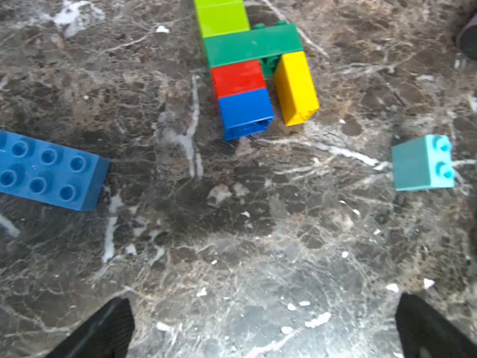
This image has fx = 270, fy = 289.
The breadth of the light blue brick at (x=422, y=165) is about 39 millimetres.
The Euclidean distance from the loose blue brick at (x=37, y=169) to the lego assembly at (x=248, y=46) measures 143 millimetres.
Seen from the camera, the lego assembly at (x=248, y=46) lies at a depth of 177 millimetres.
